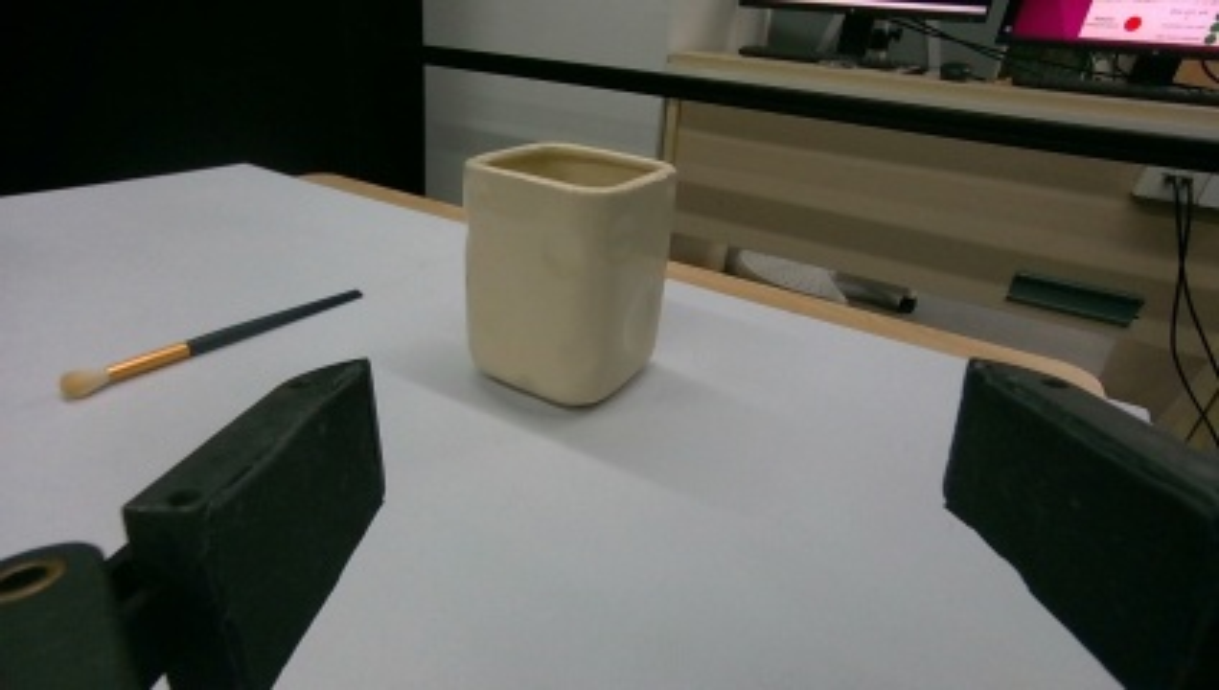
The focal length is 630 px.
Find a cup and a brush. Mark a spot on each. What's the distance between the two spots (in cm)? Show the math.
Cup: at (570, 205), depth: about 24.9 cm
Brush: at (81, 380), depth: about 27.5 cm
Gap across the image: about 23.0 cm
Depth gap = 27.5 - 24.9 = 2.6 cm
Distance = sqrt(gap across the image^2 + depth gap^2) = sqrt(23.0^2 + 2.6^2) = 23.1 cm
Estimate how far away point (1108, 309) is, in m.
1.173
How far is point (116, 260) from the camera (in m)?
0.416
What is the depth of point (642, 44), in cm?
141.9
